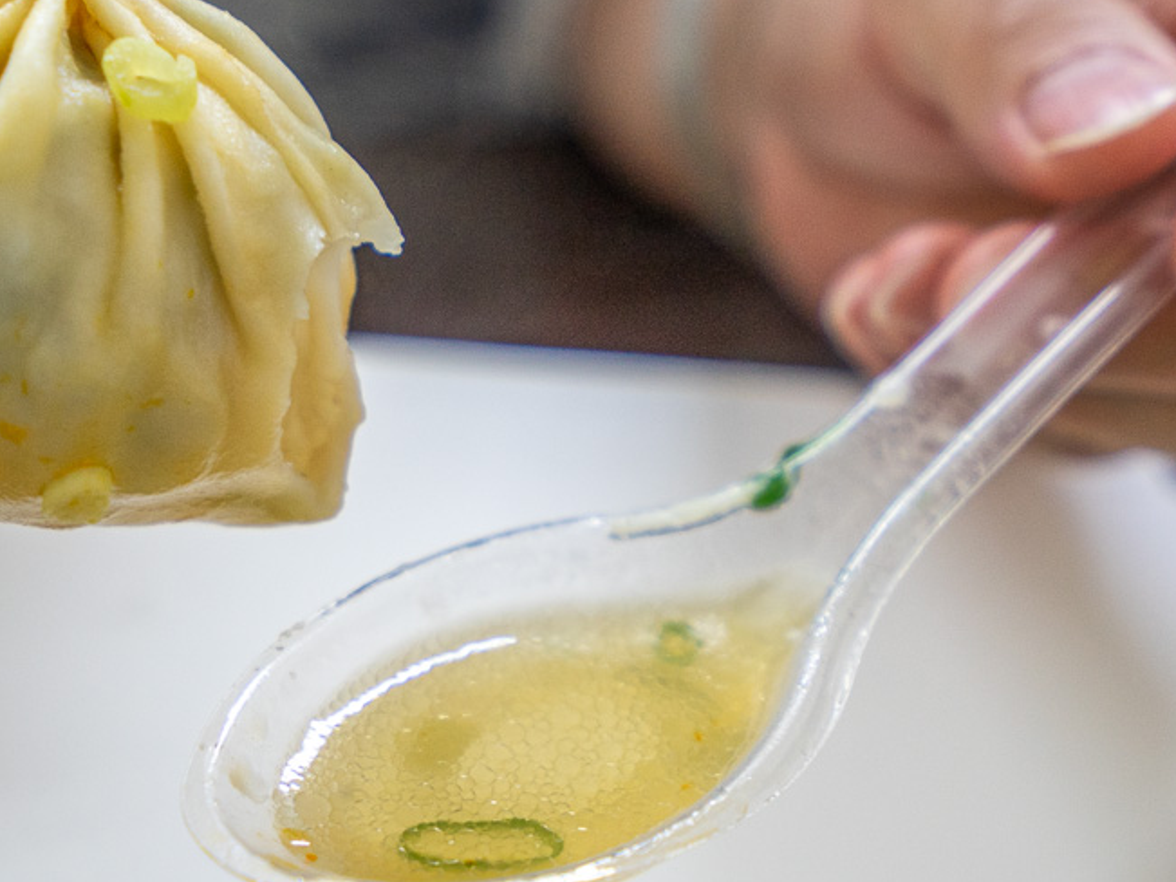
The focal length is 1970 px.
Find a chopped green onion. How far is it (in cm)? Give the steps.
Location: (479, 843)
Edge pixels: (398, 843), (562, 843)
Size in pixels = 562 - 398 = 164 px
Physical size: about 1.4 cm
Depth = focal length * physical size / size in pixels = 1970 * 1.4 / 164 = 16.8 cm
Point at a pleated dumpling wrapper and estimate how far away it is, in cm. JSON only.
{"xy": [15, 244], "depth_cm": 14.5}
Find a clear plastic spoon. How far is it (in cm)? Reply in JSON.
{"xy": [723, 548], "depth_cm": 18.8}
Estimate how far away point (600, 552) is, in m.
0.186
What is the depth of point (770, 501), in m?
0.188
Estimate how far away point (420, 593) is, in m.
0.179
